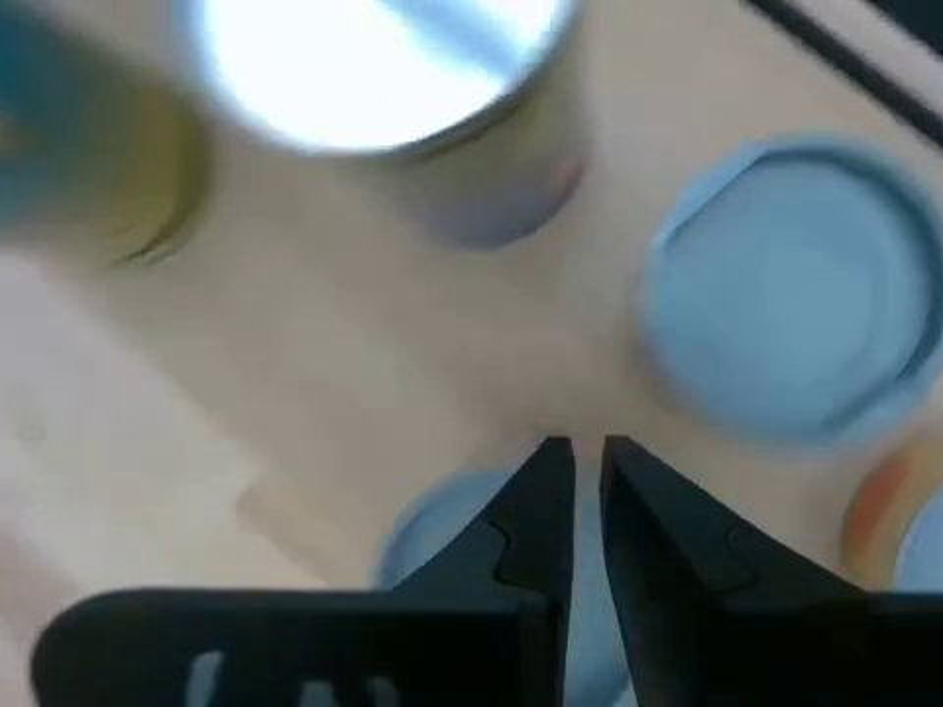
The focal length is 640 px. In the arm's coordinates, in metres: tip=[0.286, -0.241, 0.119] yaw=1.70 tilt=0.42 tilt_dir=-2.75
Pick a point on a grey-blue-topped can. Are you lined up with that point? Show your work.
Grey-blue-topped can: at (421, 87)
Where the gripper would land: (595, 437)
Error right in the image: about -0.023 m
Error up in the image: about 0.057 m
Image right, in the arm's axes = (cos(yaw), sin(yaw)) = (cos(1.70), sin(1.70)) = (-0.129, 0.992)
Image up, in the arm's axes = (-sin(yaw), cos(yaw)) = (-0.992, -0.129)
Move = error right * image right + error up * image up = -0.023 * (-0.129, 0.992) + 0.057 * (-0.992, -0.129) = (-0.054, -0.030) m
Target = tip + move = (0.286, -0.241) + (-0.054, -0.030) = (0.232, -0.271) m
Distance to move = sqrt((-0.054)^2 + (-0.030)^2) = 0.062 m
Lined up (within 0.02 m)? 0.062 >= 0.02, so no
